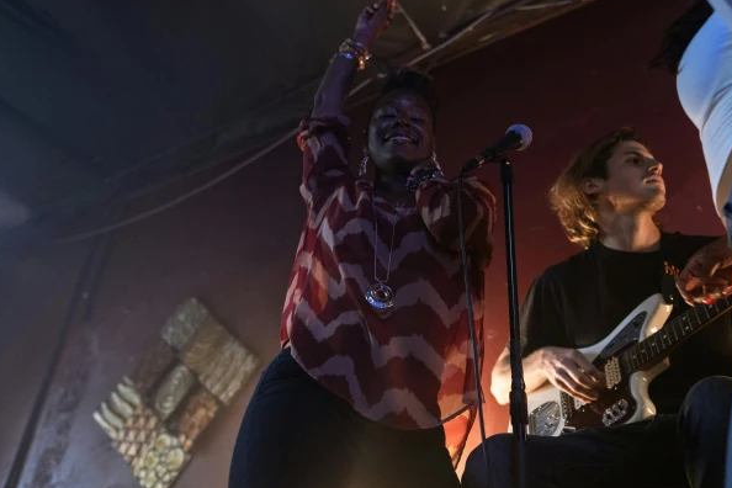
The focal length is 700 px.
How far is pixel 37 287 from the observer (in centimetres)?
456

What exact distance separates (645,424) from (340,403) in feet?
2.25

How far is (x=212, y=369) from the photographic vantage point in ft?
10.8

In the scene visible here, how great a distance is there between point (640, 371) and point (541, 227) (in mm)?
996

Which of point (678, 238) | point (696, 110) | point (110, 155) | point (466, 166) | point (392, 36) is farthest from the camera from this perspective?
point (110, 155)

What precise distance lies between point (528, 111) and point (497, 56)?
1.48 ft

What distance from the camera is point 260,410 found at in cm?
141

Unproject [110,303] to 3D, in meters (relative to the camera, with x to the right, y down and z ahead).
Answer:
(-1.44, 0.34, 4.05)

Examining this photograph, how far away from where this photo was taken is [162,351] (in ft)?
11.7

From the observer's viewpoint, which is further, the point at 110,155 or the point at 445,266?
the point at 110,155

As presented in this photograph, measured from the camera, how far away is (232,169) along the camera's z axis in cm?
408

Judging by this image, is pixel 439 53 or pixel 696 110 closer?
pixel 696 110

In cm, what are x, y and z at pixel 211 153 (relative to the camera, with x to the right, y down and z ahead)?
(-92, -54, 423)

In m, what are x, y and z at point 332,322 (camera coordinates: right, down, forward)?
(-0.07, 0.17, 1.53)

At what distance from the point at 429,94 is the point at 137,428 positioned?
2219 mm

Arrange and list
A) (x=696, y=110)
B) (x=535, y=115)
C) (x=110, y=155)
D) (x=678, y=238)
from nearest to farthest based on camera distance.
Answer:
(x=696, y=110) < (x=678, y=238) < (x=535, y=115) < (x=110, y=155)

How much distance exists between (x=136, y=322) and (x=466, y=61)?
2.21 m

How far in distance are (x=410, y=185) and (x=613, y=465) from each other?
79 cm

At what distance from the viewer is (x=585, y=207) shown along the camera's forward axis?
2.37 meters

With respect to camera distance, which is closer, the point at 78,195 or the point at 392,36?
the point at 392,36

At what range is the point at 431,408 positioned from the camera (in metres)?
1.52

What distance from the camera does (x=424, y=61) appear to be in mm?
3541

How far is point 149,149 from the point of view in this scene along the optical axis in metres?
4.53
